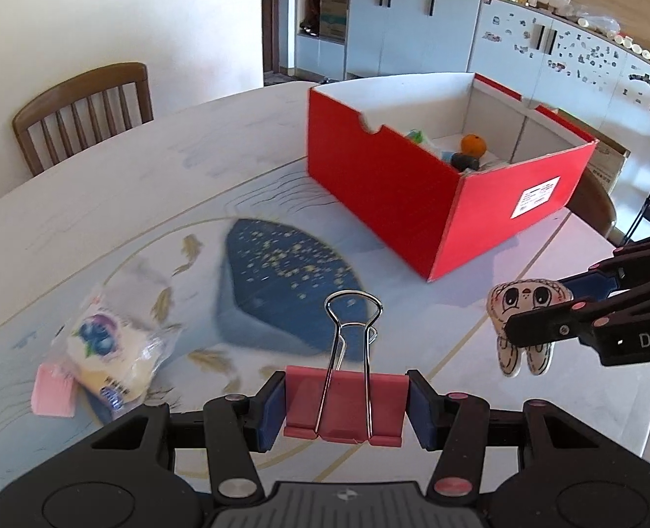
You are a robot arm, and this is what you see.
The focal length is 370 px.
| the pink eraser z-depth (millimeters) | 211 |
| red cardboard box (x, y) | <409, 200> |
| camera distance the wooden chair @ <86, 112> minus the surface at <213, 353> (millimeters) | 635 |
| the wrapped snack bag camera depth (millimeters) | 204 |
